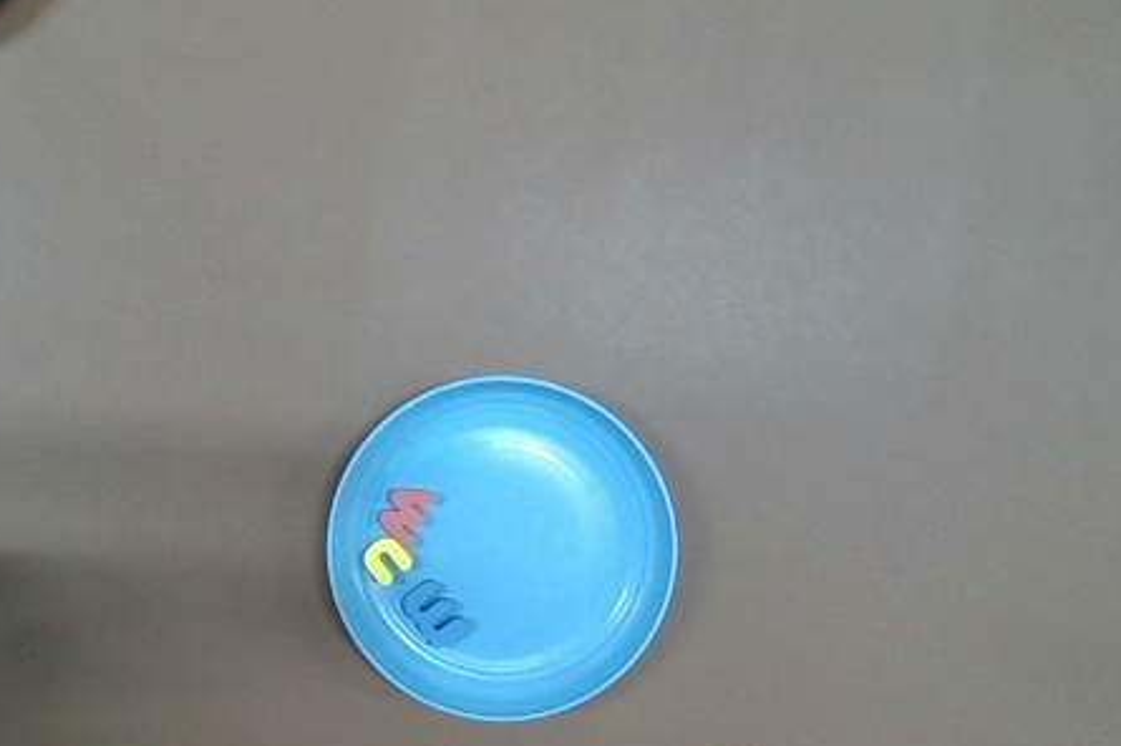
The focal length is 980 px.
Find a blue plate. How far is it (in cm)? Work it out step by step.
Location: (502, 535)
Edge pixels: (328, 549), (676, 549)
Span in the image = 676 − 328 = 348 px
Actual span ≈ 19.7 cm
Depth = focal length × actual span / span in the image = 980 × 19.7 / 348 = 55.5 cm
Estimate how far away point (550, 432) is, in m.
0.561
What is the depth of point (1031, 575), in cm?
57.0
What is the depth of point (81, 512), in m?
0.574
